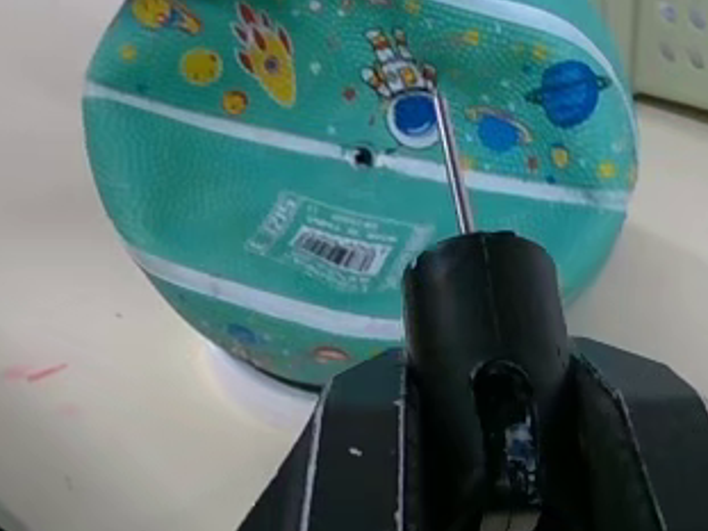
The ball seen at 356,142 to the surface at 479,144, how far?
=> About 3.7 cm.
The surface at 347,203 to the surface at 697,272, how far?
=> About 19.8 cm.
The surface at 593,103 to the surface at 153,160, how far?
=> About 13.3 cm.
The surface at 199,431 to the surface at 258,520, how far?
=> About 23.0 cm.
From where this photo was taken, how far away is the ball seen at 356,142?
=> About 27.2 cm.
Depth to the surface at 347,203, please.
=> About 26.8 cm.
